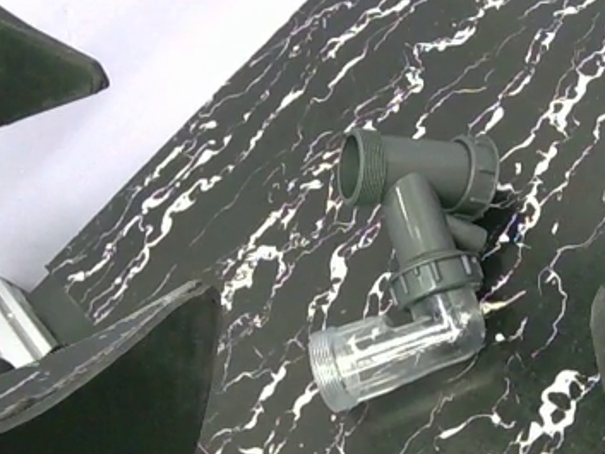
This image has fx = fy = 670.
how far away is the surface at (453, 105) from the camera in this shot
Answer in centimetres. A rough figure will do. Answer in JSON.
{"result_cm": 61}
Depth reading at the surface at (113, 81)? Answer in centimetres. A rough figure will do. Answer in JSON.
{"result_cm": 77}
what depth is the surface at (77, 117) at
Answer in centimetres. A rough figure will do. Answer in JSON.
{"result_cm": 76}
Tell me the distance from the camera to the surface at (57, 180). Answer in centimetres. A rough figure will do. Answer in JSON.
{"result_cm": 78}
distance camera the surface at (173, 278)
Answer in centimetres. A rough figure will do. Answer in JSON.
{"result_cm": 66}
Under 100 centimetres from the camera, the surface at (578, 33)? Answer in JSON.
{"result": true}
Would the surface at (84, 33) be more than 100 centimetres from the camera in this shot? Answer in JSON.
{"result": false}
